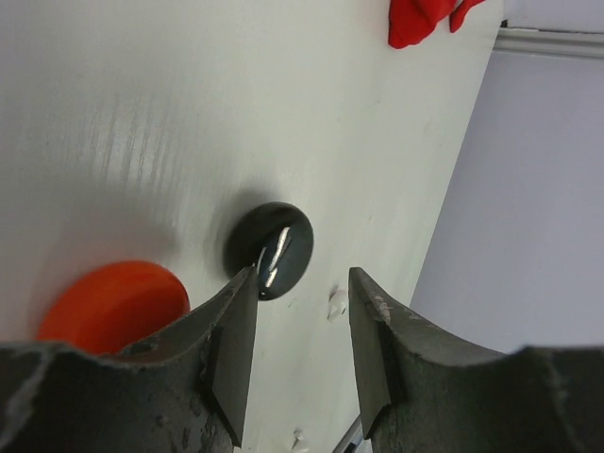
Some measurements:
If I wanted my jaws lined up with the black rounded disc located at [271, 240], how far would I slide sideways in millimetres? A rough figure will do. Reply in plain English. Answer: The left/right gap between the gripper fingers and the black rounded disc located at [271, 240] measures 13 mm left.
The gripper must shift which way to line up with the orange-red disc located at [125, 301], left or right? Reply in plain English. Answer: Relative to the end effector, the orange-red disc located at [125, 301] falls on the left.
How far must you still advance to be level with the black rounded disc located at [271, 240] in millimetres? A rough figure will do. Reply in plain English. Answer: Only counting the approach direction, the black rounded disc located at [271, 240] is forward of the fingertip plane by 15 mm.
